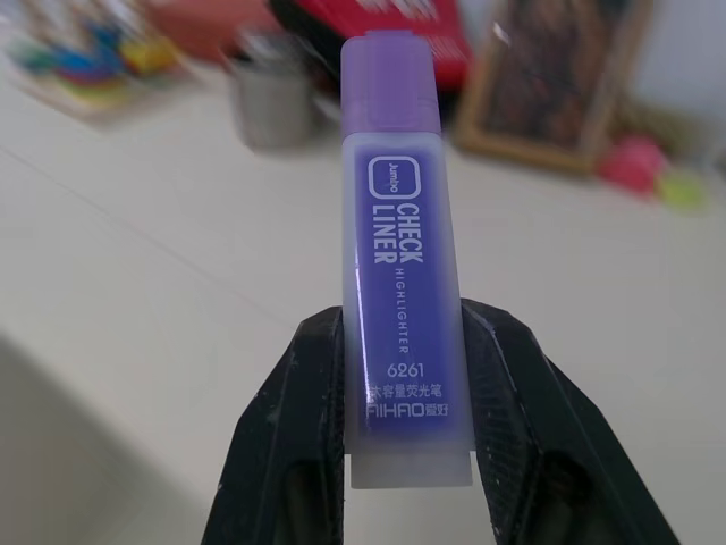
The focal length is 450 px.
**Question:** the purple highlighter, width
Use millimeters. Roughly is fine.
**Answer:** 24

